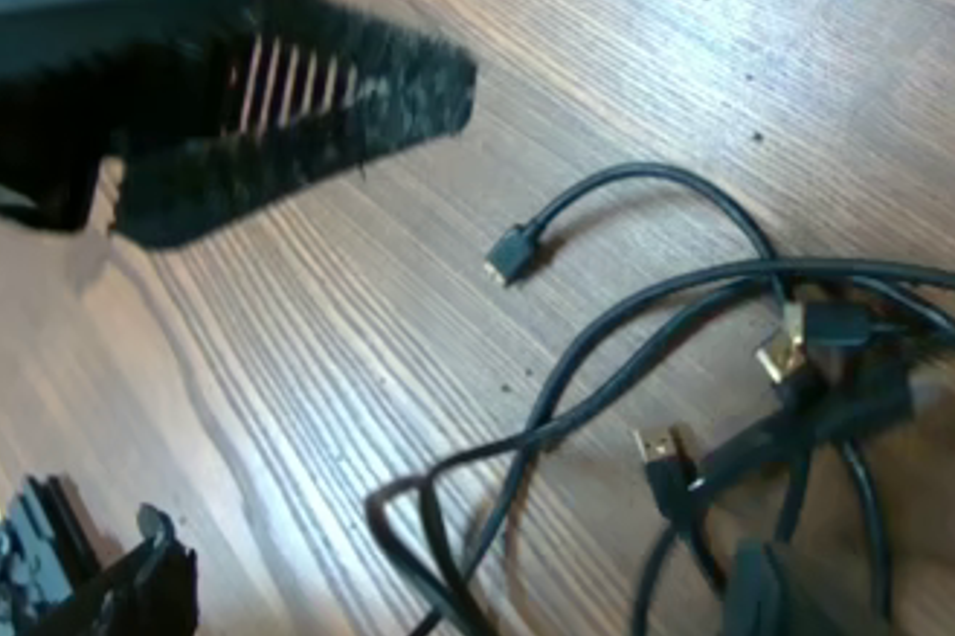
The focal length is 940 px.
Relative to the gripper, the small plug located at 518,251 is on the right.
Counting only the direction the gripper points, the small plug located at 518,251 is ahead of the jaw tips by 28cm.
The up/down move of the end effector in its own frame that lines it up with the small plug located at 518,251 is 10cm down.
